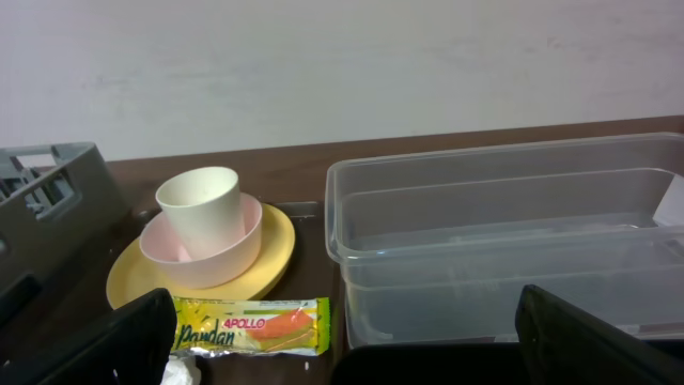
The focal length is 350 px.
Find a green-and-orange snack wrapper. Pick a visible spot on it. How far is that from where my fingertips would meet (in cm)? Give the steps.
Where the fingertips would meet: at (338, 318), depth: about 9.5 cm
Green-and-orange snack wrapper: at (221, 326), depth: about 26.9 cm
Ahead = object depth - fingertip depth = 26.9 - 9.5 = 17.4 cm
Right of the fingertips: about -9.1 cm
Down from the fingertips: about 7.1 cm
Total distance = sqrt(ahead^2 + right^2 + down^2) = sqrt(17.4^2 + (-9.1)^2 + 7.1^2) = 20.9 cm
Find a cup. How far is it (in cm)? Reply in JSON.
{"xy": [198, 183], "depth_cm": 34.7}
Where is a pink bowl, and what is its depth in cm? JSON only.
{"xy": [210, 272], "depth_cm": 31.5}
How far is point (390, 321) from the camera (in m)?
0.251
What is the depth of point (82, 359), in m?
0.067
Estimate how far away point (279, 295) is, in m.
0.316
